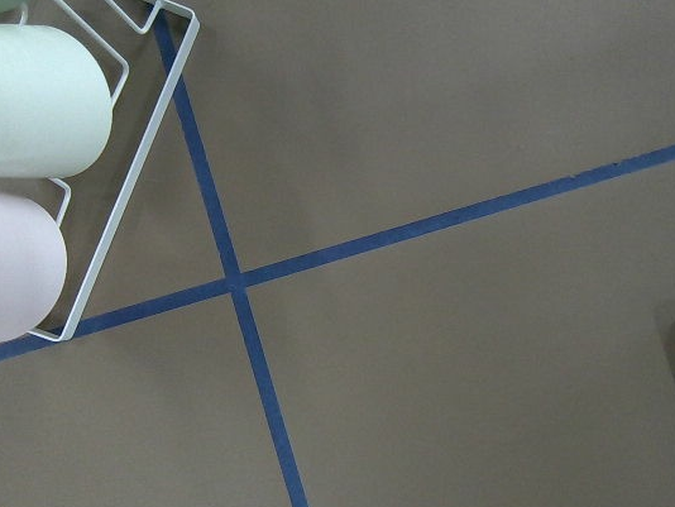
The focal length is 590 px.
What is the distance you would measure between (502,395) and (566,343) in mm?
55

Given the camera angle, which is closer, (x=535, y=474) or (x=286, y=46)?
(x=535, y=474)

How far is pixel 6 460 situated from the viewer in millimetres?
371

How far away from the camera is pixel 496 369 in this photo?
0.378m

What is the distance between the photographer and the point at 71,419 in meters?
0.374

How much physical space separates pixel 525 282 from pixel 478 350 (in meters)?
0.055

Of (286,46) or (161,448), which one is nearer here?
(161,448)

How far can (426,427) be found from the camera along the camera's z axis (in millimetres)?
375

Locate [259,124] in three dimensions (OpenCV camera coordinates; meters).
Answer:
(-0.051, -0.084, 0.392)

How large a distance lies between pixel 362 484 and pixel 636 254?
236 millimetres

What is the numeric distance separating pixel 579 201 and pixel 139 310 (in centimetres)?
29.7

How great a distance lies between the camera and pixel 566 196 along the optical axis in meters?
0.389

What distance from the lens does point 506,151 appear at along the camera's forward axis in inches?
15.40

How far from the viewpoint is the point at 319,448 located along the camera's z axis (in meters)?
0.373

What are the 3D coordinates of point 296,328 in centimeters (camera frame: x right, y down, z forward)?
(-2.7, 4.8, 38.0)

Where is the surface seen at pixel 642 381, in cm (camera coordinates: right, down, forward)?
(20.1, 8.4, 37.8)

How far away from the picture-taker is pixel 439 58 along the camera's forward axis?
0.396m

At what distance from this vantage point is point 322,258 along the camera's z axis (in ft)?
1.261

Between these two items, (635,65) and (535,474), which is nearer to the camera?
(535,474)

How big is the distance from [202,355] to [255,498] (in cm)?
9.7

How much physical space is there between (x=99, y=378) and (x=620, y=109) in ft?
1.264
